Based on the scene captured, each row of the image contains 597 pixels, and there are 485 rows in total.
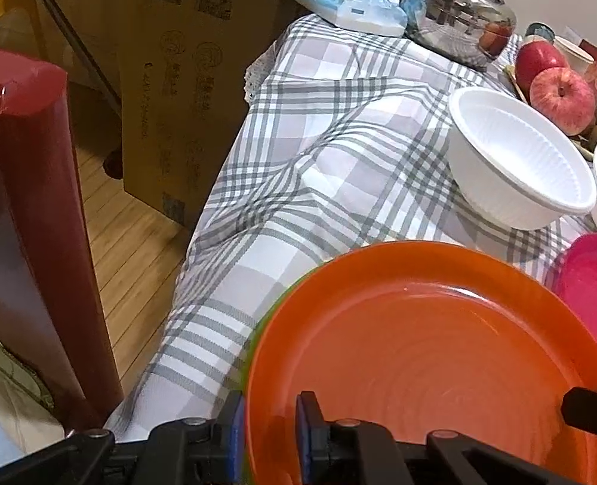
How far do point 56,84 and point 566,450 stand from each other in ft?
0.912

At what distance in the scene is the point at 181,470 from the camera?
2.92 inches

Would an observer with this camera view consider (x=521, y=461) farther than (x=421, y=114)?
No

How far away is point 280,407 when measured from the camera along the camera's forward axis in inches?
6.75

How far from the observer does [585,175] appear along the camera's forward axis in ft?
0.988

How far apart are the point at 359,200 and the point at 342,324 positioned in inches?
4.61

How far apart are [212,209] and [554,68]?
425mm

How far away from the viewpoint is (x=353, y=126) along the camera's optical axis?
1.137 feet

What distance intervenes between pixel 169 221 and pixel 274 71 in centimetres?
65.4

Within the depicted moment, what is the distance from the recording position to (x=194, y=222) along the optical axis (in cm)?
99.1

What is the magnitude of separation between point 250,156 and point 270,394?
29.8 centimetres

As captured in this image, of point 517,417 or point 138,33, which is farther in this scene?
point 138,33

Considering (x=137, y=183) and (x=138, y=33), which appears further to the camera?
(x=137, y=183)

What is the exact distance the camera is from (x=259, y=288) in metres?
0.238

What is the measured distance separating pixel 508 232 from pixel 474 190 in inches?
2.17

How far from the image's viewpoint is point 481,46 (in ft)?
1.652

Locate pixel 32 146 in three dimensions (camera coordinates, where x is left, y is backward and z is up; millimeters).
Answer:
(97, -142, 39)

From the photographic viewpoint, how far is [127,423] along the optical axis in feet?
0.618

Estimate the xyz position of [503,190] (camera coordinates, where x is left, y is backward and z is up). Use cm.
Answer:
(-13.5, -27.1, 3.7)

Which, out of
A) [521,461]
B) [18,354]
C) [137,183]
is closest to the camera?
[521,461]

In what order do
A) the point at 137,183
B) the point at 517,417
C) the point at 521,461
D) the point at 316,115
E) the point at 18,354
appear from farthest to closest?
the point at 137,183 → the point at 316,115 → the point at 18,354 → the point at 517,417 → the point at 521,461

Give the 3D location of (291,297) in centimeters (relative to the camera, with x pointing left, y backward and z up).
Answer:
(0.3, -19.1, -2.4)

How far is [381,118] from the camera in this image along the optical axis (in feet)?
1.176
